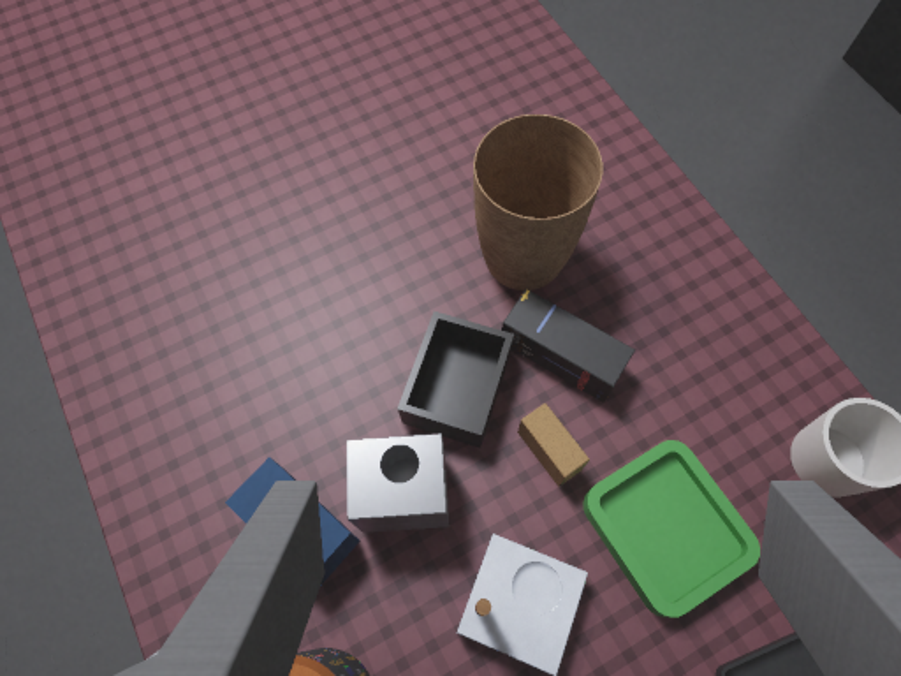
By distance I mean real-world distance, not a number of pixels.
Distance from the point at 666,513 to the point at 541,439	10.7 centimetres
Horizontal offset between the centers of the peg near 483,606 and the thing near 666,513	14.7 centimetres
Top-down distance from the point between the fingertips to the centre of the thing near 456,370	16.0 centimetres
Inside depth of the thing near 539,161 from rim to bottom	11.7 centimetres
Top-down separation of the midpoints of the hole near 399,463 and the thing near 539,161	22.0 centimetres
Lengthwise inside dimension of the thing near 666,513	8.5 centimetres
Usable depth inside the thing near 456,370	3.4 centimetres
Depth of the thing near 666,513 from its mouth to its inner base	1.1 centimetres
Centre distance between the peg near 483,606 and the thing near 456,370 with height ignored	16.6 centimetres
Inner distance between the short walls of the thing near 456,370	7.3 centimetres
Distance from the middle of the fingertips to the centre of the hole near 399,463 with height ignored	9.9 centimetres
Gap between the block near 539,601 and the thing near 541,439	5.3 centimetres
